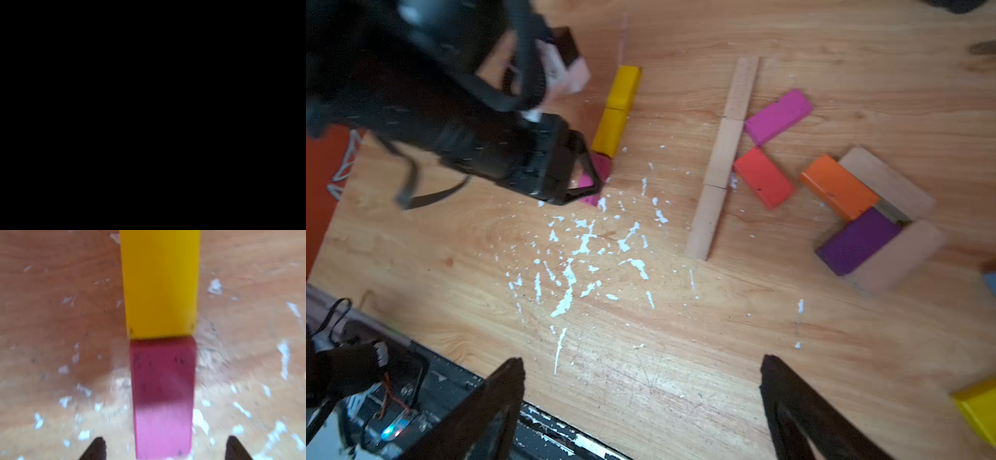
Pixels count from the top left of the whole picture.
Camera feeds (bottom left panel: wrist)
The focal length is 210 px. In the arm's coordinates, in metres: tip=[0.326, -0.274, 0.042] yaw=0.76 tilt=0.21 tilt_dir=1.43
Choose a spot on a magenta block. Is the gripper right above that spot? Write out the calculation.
Magenta block: at (161, 396)
Going straight down, the gripper lands at: (162, 431)
Error right in the image ~ 0.000 m
Error up in the image ~ 0.019 m
Image right, in the arm's axes = (cos(yaw), sin(yaw)) = (cos(0.76), sin(0.76)) = (0.725, 0.689)
Image up, in the arm's axes = (-sin(yaw), cos(yaw)) = (-0.689, 0.725)
Move = error right * image right + error up * image up = 0.000 * (0.725, 0.689) + 0.019 * (-0.689, 0.725) = (-0.013, 0.014) m
Goal = tip + move = (0.326, -0.274) + (-0.013, 0.014) = (0.313, -0.260) m
Length of the move = sqrt((-0.013)**2 + 0.014**2) = 0.019 m
Lined up (within 0.02 m)? 0.019 < 0.02, so yes
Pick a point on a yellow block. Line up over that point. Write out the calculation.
Yellow block: at (160, 247)
Going straight down, the gripper lands at: (162, 431)
Error right in the image ~ 0.000 m
Error up in the image ~ 0.079 m
Image right, in the arm's axes = (cos(yaw), sin(yaw)) = (cos(0.76), sin(0.76)) = (0.725, 0.689)
Image up, in the arm's axes = (-sin(yaw), cos(yaw)) = (-0.689, 0.725)
Move = error right * image right + error up * image up = 0.000 * (0.725, 0.689) + 0.079 * (-0.689, 0.725) = (-0.054, 0.057) m
Goal = tip + move = (0.326, -0.274) + (-0.054, 0.057) = (0.272, -0.217) m
Length of the move = sqrt((-0.054)**2 + 0.057**2) = 0.079 m
Already lined up (within 0.02 m)? 0.079 >= 0.02, so no
